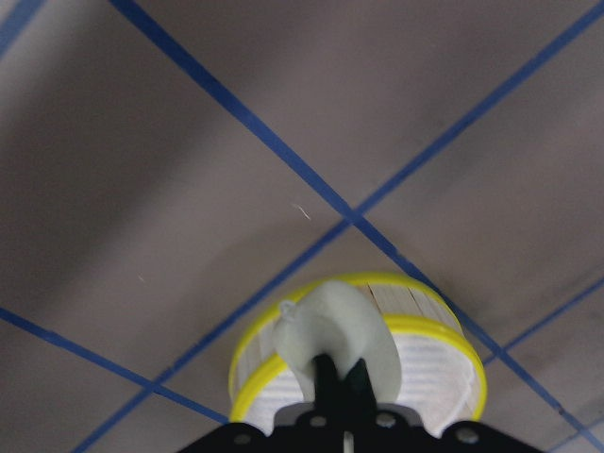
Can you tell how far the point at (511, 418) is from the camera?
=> ~51.4 cm
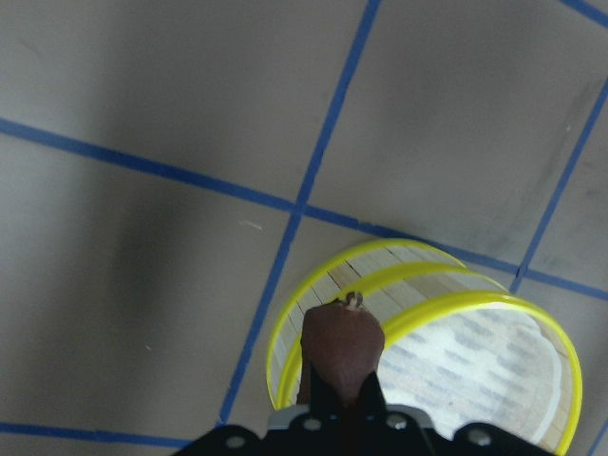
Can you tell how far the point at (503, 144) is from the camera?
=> ~39.3 cm
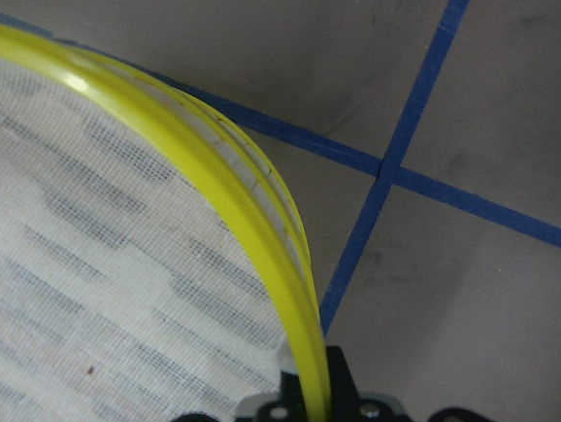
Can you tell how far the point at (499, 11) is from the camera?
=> ~22.4 cm
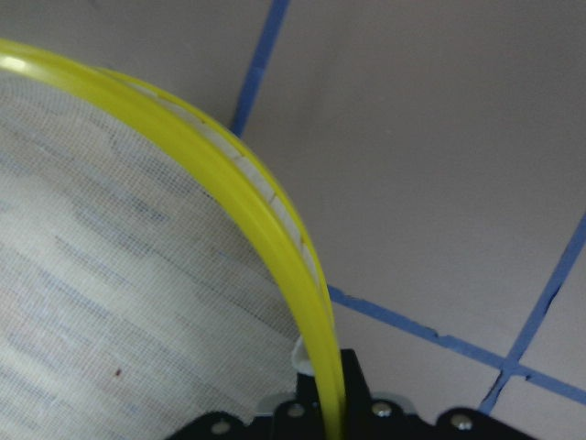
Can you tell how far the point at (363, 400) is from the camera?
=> ~12.0 cm
